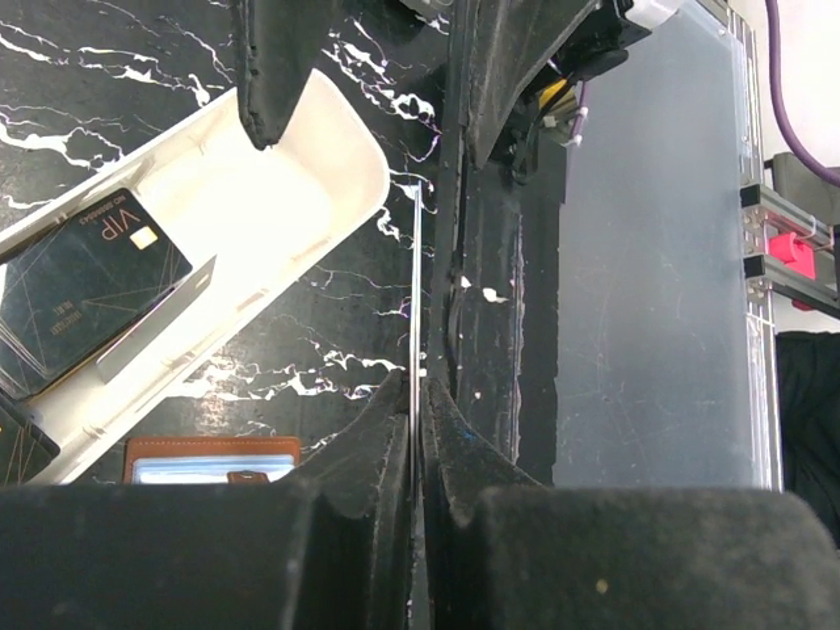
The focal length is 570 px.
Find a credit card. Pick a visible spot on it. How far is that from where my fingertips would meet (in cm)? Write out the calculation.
Where the fingertips would meet: pixel (413, 388), depth ≈ 14.9 cm
Credit card: pixel (41, 311), depth ≈ 26.1 cm
Forward = object depth − fingertip depth = 26.1 − 14.9 = 11.2 cm
Right of the fingertips ≈ -17.5 cm
Down from the fingertips ≈ -2.2 cm
Distance = √(forward² + right² + down²) = √(11.2² + (-17.5)² + (-2.2)²) = 20.9 cm
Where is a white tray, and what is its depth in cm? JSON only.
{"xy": [260, 209], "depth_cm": 38.9}
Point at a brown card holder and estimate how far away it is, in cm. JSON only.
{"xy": [145, 446], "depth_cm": 32.9}
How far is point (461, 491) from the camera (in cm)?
7.4
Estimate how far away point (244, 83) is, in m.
0.147
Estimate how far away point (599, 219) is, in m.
0.615
